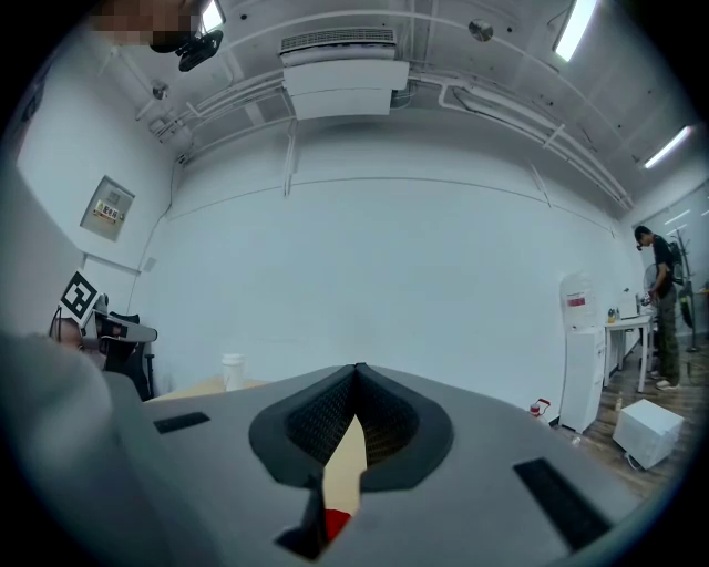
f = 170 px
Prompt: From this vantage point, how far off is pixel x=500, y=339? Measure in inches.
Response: 33.9 inches or so.

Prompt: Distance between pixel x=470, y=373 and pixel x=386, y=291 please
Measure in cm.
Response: Approximately 73.3 centimeters.

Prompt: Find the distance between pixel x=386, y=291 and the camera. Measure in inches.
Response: 38.1 inches or so.

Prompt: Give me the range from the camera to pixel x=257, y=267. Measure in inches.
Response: Roughly 41.1 inches from the viewpoint.

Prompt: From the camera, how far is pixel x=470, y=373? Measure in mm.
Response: Somewhere near 831 millimeters.

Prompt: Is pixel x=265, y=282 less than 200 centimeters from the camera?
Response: yes

